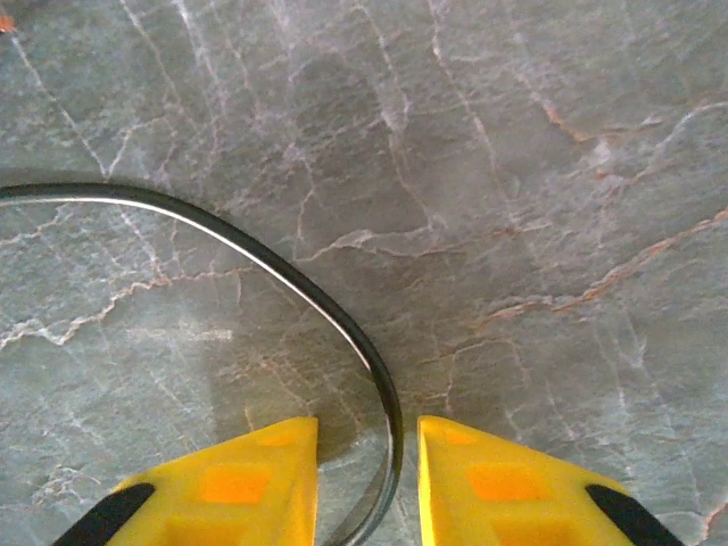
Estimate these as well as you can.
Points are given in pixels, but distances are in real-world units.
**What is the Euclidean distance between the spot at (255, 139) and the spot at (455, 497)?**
~2.5 inches.

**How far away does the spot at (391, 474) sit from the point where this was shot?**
~3.6 inches.

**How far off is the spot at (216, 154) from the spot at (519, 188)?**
~2.0 inches.

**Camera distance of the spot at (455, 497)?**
~2.5 inches.

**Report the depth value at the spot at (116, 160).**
~2.9 inches.

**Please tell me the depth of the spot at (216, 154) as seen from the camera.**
~2.9 inches.

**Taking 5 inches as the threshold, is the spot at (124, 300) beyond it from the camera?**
No.

